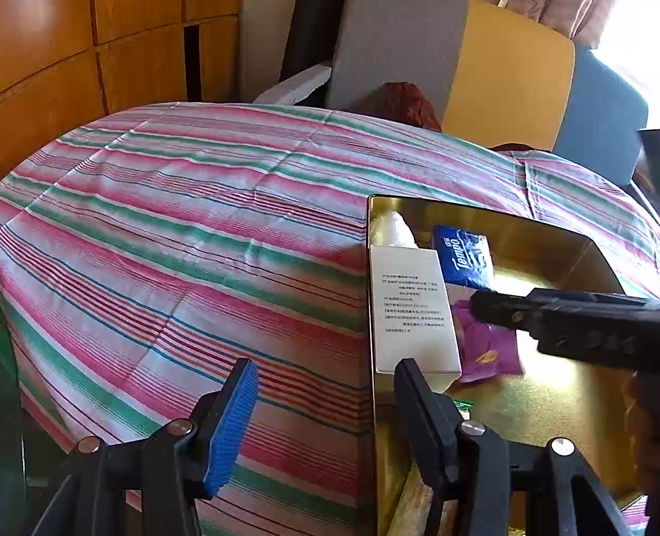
How far away does pixel (287, 345) sit from the point where this was shot? Tell me briefly.
I'd estimate 22.8 centimetres.
How far would I have to move to get from pixel (561, 268) to pixel (521, 315) in a straight line? Tell me briefly.
Straight line: 25.8 centimetres.
How far away does pixel (525, 175) sit from the point where this was shot? Tell me briefly.
Roughly 46.3 centimetres.
Can you tell how far pixel (380, 98) is from the camera? Tell me briefly.
About 91.4 centimetres.
